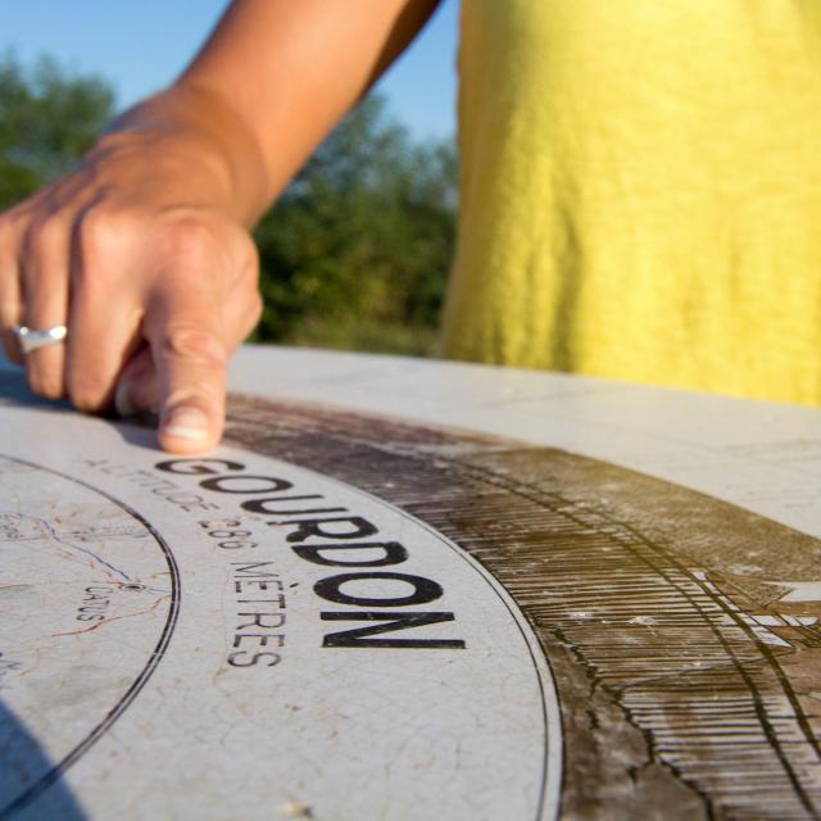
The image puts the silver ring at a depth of 23.4 inches.
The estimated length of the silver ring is 0.7 inches.
